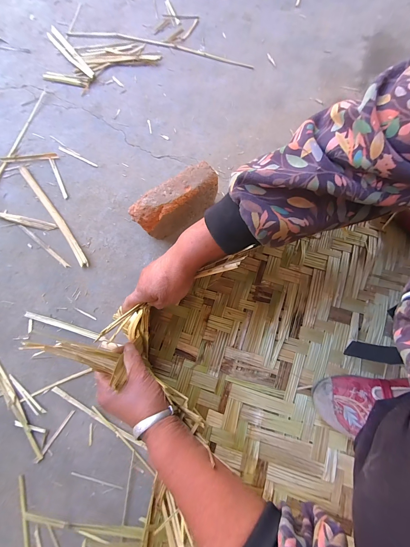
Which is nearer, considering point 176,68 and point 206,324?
point 206,324

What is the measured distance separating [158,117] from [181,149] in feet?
0.33

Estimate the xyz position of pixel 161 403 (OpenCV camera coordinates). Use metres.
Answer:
(-0.053, 0.159, 0.298)

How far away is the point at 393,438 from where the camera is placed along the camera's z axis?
16.5cm

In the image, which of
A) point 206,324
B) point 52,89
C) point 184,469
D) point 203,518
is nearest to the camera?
point 203,518

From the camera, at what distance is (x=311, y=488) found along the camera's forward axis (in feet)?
1.30

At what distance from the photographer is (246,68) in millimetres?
576

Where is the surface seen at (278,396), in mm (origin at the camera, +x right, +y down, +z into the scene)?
(131, 219, 427)

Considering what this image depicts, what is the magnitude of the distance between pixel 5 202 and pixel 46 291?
217 mm

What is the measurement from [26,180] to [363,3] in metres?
0.95

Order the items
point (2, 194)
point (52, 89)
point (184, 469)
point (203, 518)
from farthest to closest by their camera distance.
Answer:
point (52, 89)
point (2, 194)
point (184, 469)
point (203, 518)

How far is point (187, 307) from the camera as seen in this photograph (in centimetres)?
46.3

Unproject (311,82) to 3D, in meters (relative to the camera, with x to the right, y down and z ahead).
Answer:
(0.257, -0.462, 0.569)

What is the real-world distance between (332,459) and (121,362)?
0.39 meters

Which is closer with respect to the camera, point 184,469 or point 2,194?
point 184,469

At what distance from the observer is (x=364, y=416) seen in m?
0.39

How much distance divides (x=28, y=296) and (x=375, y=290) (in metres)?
0.67

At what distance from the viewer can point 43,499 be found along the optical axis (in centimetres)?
39.3

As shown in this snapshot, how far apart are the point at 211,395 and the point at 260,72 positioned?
0.74 m

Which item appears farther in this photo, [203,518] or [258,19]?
[258,19]

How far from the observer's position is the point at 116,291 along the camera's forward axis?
474mm

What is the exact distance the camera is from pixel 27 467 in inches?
15.99

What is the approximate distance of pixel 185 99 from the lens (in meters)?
0.57
